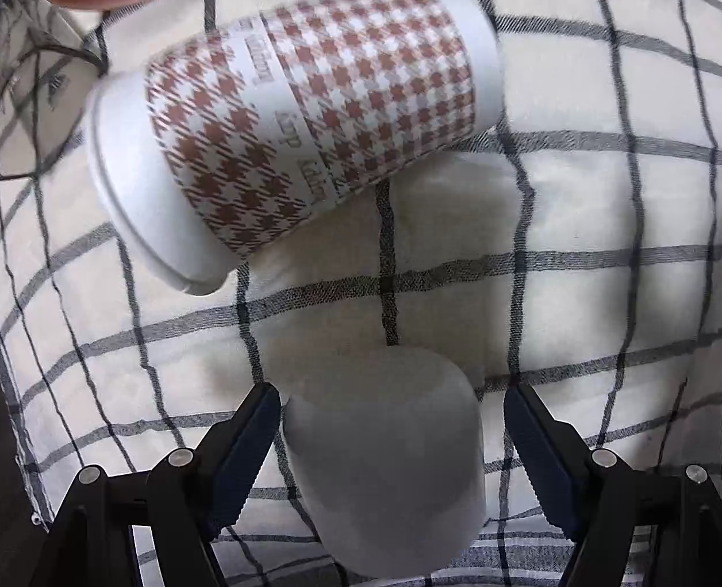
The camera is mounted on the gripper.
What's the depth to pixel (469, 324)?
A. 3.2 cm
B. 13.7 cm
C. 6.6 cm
B.
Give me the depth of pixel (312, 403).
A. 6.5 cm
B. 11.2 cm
B.
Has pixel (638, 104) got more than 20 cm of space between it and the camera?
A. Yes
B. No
B.
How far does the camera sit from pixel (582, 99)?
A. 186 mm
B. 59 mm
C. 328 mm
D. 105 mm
D.
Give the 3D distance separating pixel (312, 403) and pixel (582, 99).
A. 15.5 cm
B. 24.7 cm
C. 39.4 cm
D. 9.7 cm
A.
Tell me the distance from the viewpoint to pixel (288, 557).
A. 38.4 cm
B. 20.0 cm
B.
